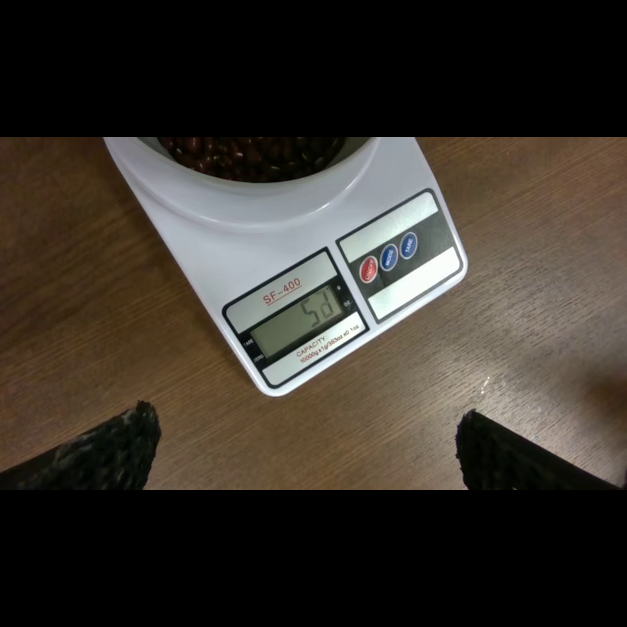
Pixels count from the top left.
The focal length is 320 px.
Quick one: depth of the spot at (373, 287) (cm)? 18.8 cm.
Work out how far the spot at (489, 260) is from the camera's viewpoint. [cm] 22.1 cm.
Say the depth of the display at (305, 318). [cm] 18.0 cm.
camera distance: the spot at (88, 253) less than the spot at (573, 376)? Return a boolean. True
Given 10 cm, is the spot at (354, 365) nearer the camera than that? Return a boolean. False
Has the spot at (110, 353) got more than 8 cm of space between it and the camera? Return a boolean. True
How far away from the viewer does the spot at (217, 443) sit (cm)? 19.1 cm.
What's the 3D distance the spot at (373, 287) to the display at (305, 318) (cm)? 4.5 cm.
